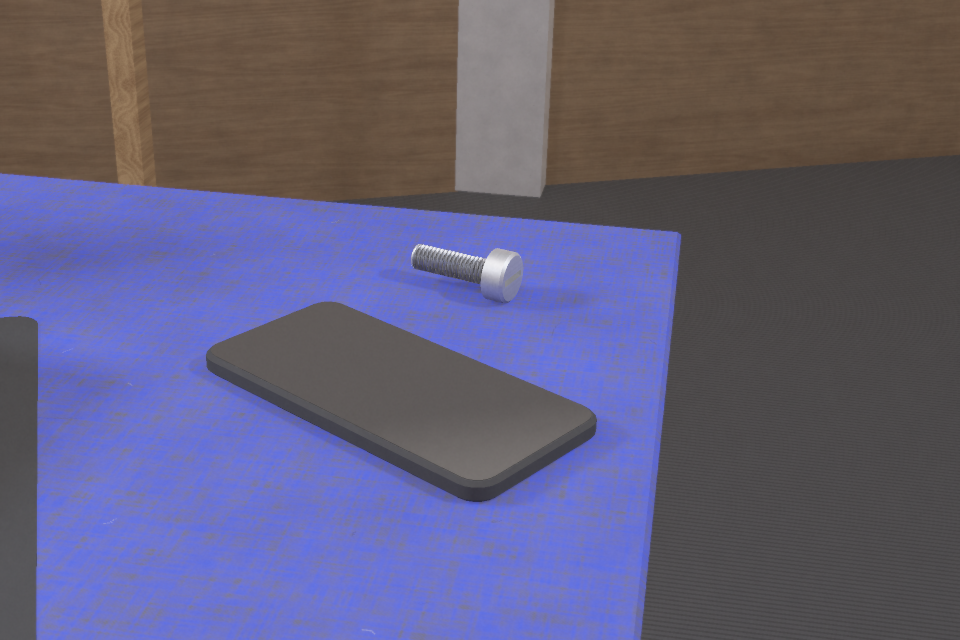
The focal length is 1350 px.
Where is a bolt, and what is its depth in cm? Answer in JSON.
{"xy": [485, 273], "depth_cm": 57.8}
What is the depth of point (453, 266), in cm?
59.2
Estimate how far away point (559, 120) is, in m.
3.265
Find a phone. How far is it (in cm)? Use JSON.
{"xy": [405, 398], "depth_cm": 49.1}
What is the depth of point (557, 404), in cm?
49.0
